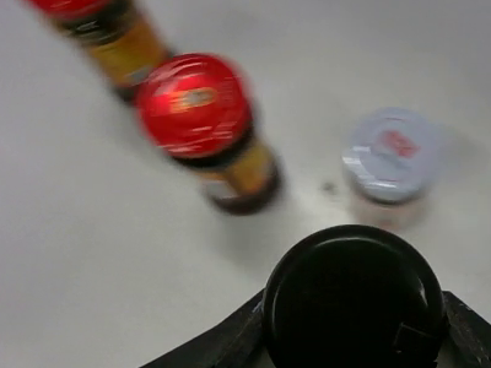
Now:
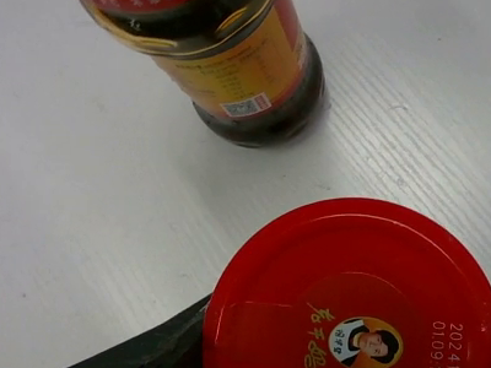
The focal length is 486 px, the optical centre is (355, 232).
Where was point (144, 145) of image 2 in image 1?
[97, 123]
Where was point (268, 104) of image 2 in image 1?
moved
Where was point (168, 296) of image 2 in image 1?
[133, 199]
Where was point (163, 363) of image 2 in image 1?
on the gripper
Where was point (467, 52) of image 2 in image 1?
[272, 28]
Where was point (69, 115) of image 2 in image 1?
[45, 119]
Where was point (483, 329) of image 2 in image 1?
on the gripper
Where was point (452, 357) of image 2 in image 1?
on the gripper
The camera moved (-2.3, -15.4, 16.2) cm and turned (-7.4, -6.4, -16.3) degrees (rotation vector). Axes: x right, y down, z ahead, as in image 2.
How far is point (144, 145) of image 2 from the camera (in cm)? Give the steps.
Match in image 1: (97, 123)
Lens distortion: small
With the camera's turn undone = (97, 123) rotated by (7.4, 6.4, 16.3) degrees = (201, 1)
Shift in y = 1 - 145 = -144 px
Pixels from centre = 1 - 232 = -231 px
Depth = (focal length × move down - pixels from centre × move ahead) / shift = (486 × (-15.4) - (-231) × 16.2) / (-144) = (-7484.4 - (-3742.2)) / (-144) = -3742.2 / (-144) = 26.0 cm
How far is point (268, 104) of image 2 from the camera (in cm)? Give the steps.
Match in image 1: it moved, so can't triangulate
Estimated depth ≈ 20.4 cm
